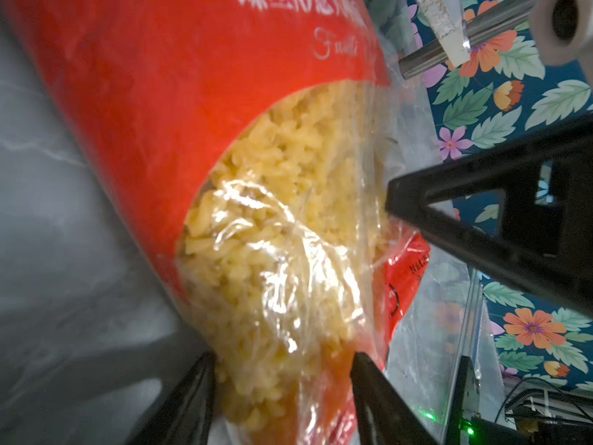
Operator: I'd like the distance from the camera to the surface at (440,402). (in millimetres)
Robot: 286 millimetres.
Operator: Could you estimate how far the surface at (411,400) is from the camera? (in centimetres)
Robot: Somewhere near 23.4 centimetres.
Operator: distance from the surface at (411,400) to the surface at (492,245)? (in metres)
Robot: Best guess: 0.198 metres.
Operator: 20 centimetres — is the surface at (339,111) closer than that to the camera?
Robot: yes
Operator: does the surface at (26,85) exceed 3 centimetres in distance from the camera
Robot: yes
